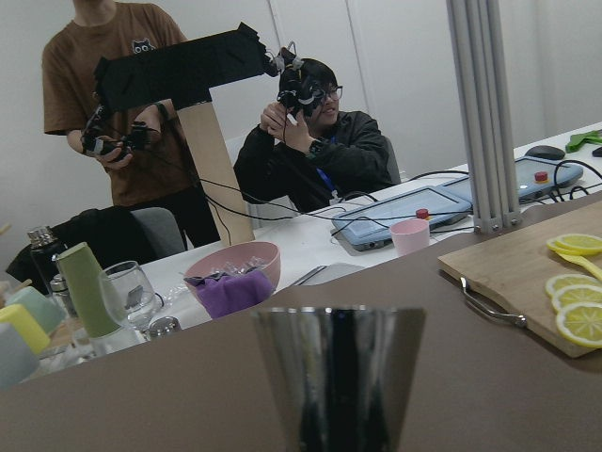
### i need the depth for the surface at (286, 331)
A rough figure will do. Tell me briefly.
I'd say 117 millimetres.

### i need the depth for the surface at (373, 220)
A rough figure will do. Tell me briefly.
I'd say 1048 millimetres.

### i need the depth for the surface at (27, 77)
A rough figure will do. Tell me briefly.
I'd say 2156 millimetres.

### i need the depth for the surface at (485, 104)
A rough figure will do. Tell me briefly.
I'd say 621 millimetres.

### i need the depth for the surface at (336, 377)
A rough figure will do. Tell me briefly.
I'd say 114 millimetres.

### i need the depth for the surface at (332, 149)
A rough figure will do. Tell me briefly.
I'd say 1347 millimetres.

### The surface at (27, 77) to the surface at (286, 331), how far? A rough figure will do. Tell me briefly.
Looks like 2566 millimetres.

